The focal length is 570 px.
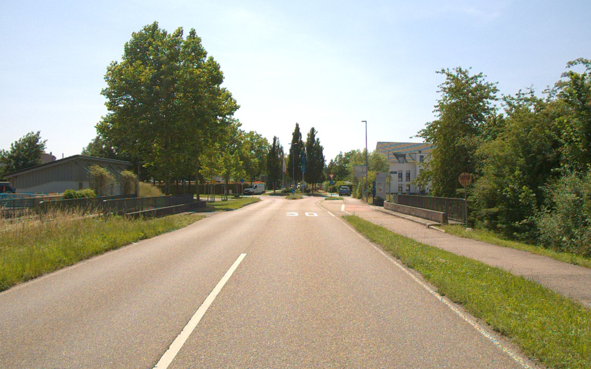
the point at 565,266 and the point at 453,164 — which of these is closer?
the point at 565,266

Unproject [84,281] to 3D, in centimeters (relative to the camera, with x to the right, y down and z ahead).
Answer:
(-332, 145, 907)

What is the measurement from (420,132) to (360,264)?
26300mm

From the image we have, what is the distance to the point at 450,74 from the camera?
37.7m

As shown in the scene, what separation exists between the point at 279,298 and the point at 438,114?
103 ft

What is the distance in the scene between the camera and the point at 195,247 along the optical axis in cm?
1379

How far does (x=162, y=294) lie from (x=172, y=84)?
3410 centimetres

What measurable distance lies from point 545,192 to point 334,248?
9.33m

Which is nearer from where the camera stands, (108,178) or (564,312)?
(564,312)

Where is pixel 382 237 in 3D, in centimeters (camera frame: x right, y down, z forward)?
(253, 146, 1659)

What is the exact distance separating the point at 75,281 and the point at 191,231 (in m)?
10.1

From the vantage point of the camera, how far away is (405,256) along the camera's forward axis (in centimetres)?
1160

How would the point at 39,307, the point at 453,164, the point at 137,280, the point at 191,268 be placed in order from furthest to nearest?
the point at 453,164 → the point at 191,268 → the point at 137,280 → the point at 39,307

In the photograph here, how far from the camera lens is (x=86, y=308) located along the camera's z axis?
7.03 meters

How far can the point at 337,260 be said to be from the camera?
449 inches

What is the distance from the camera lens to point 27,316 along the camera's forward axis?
6.81 metres

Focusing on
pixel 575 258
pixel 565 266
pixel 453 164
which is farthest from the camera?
pixel 453 164

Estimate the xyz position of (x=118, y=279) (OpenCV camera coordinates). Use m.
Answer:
(-2.81, 1.44, 9.13)

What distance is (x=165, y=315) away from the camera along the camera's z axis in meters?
6.52

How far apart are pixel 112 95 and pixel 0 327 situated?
121 ft

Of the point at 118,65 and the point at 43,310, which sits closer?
the point at 43,310

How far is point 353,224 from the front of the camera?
21.9 m

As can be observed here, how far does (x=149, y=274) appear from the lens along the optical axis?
9733mm
